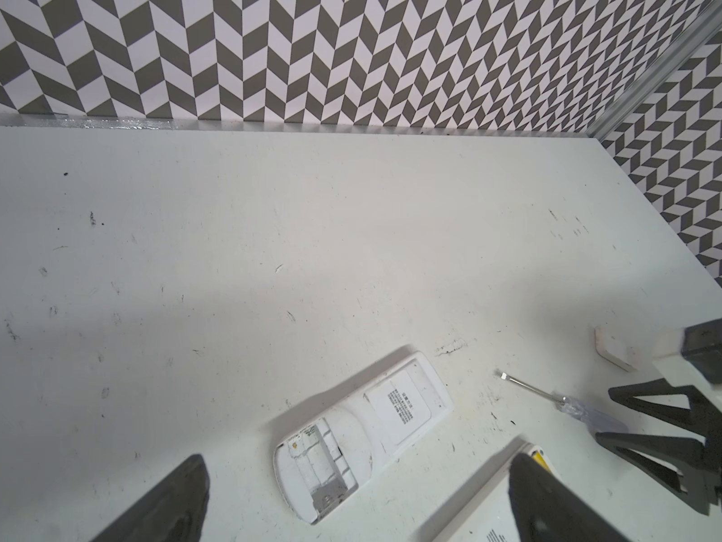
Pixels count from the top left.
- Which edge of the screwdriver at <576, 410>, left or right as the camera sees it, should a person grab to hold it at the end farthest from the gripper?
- right
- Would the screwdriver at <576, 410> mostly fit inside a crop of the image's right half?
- yes
